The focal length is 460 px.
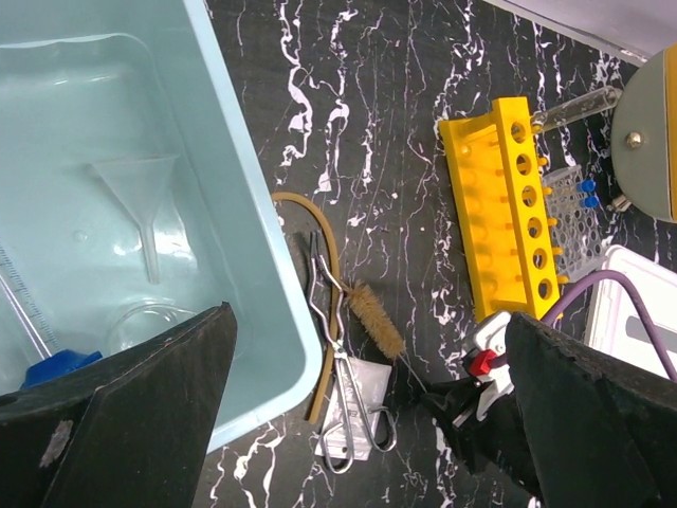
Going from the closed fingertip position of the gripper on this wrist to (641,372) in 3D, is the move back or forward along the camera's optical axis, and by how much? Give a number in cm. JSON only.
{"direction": "back", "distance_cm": 6.3}

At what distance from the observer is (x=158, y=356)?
101mm

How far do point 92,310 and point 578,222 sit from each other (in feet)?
1.766

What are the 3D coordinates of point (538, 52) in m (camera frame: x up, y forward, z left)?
(0.265, 0.581, -0.264)

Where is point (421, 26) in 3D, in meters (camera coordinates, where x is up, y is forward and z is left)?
(0.253, 0.505, -0.093)

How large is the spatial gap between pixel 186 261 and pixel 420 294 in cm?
24.1

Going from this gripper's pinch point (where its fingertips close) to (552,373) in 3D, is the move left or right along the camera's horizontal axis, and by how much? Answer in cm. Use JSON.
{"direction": "right", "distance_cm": 4.1}

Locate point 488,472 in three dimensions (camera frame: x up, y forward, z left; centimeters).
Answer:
(-25.9, 52.4, -17.7)

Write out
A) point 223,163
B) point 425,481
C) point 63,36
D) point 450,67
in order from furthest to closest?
point 450,67 > point 425,481 > point 63,36 > point 223,163

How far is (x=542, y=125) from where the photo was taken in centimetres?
42.6

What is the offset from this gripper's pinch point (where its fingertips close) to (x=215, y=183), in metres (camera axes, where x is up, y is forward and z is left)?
(0.068, 0.176, 0.094)

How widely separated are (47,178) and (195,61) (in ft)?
0.530

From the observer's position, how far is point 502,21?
1.825ft

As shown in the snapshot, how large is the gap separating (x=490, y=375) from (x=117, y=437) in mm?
304

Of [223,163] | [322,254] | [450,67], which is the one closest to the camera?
[223,163]

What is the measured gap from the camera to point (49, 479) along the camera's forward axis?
0.223 ft

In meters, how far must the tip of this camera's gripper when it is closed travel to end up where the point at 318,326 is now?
0.299

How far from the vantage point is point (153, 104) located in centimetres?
37.8

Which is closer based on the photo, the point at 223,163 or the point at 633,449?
the point at 633,449

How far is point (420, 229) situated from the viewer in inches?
19.47

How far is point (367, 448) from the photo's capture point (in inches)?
18.06

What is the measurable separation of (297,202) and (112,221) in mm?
155

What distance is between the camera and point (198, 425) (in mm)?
122

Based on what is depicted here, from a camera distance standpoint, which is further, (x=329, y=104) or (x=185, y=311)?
(x=329, y=104)

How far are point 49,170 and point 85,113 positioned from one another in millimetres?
51

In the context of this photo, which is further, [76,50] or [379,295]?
[379,295]

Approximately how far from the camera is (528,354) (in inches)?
4.72
